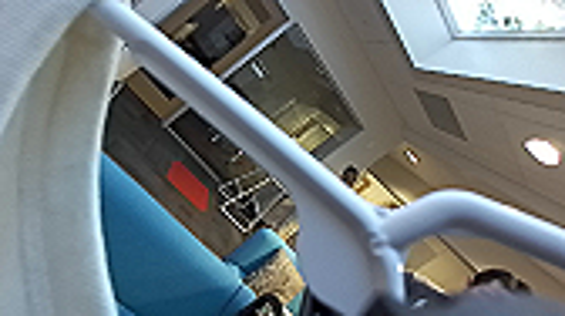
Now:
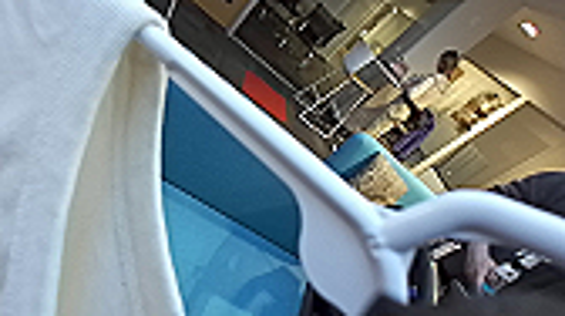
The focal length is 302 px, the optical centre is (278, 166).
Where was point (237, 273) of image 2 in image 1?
out of view
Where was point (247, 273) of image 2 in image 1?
out of view
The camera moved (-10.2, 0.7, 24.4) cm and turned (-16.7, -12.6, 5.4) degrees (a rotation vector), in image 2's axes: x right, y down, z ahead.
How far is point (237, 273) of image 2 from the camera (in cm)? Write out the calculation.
Match in image 1: out of view, so can't triangulate
Depth ≈ 91.4 cm
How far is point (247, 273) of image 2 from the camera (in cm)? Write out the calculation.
Match in image 1: out of view, so can't triangulate
Depth ≈ 94.2 cm
